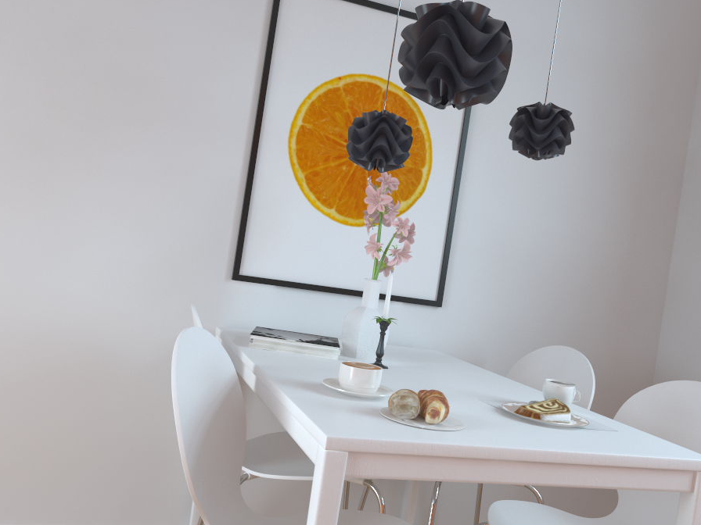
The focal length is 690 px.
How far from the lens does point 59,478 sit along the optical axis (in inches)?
87.6

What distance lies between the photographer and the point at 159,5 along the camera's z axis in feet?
7.37

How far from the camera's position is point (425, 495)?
2.66 metres

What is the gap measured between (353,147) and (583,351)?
62.2 inches

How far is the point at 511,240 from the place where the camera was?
272 centimetres

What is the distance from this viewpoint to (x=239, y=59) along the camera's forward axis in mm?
2341

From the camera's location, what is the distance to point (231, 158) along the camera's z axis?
235cm

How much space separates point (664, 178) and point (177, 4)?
6.80 ft

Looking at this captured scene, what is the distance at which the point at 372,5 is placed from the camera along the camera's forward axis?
8.10 feet

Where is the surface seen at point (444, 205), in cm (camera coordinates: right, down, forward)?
(35, -21, 261)

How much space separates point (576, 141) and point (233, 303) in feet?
4.96

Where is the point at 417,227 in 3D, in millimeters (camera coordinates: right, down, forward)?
(248, -129, 2579)

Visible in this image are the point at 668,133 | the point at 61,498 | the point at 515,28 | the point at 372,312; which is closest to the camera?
the point at 372,312

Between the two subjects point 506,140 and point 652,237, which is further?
point 652,237

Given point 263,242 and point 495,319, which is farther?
point 495,319

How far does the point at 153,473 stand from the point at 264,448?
0.45 metres

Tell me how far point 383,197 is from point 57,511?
4.78 feet

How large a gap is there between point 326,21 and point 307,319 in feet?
3.45

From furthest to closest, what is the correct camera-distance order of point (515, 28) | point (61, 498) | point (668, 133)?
point (668, 133), point (515, 28), point (61, 498)

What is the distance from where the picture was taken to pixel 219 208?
235 centimetres

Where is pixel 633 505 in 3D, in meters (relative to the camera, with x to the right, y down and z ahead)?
(0.77, 0.66, 1.92)

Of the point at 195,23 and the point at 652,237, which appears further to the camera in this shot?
the point at 652,237

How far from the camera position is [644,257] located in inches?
116
